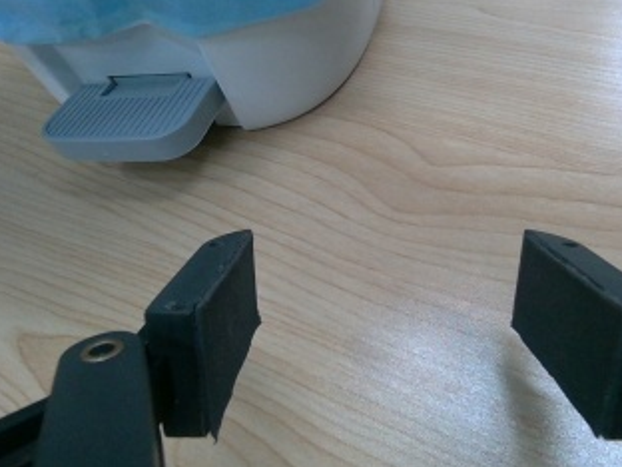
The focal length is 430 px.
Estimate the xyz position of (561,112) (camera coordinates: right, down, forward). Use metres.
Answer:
(0.097, -0.047, 0.160)

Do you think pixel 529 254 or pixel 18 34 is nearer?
pixel 529 254

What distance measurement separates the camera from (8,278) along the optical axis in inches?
7.14

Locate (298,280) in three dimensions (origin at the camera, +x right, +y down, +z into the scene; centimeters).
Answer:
(-0.4, 1.6, 14.7)

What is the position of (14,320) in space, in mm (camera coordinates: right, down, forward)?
(-108, 32, 168)

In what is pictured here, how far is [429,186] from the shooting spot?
0.510 ft

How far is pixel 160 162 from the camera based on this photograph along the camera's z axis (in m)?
0.201

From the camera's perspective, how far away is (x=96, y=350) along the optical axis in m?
0.069

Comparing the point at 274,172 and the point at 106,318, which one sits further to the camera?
the point at 274,172

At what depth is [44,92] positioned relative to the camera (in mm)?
264

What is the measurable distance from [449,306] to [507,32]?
0.472 feet

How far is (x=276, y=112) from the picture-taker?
18.5cm

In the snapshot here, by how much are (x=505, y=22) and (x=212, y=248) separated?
189mm

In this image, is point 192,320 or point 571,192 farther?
point 571,192

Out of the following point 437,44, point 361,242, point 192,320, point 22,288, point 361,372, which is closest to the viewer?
point 192,320

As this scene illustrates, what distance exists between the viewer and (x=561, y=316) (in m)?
0.078

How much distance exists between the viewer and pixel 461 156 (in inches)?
6.30

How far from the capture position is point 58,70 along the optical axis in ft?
0.613

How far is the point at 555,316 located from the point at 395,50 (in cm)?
16.6

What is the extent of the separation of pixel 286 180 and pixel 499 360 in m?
0.102

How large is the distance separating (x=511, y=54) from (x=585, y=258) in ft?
0.468

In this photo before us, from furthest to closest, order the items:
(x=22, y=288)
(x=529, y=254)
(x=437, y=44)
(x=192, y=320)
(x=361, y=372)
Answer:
(x=437, y=44) > (x=22, y=288) > (x=361, y=372) > (x=529, y=254) > (x=192, y=320)

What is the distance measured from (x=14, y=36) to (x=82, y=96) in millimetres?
30
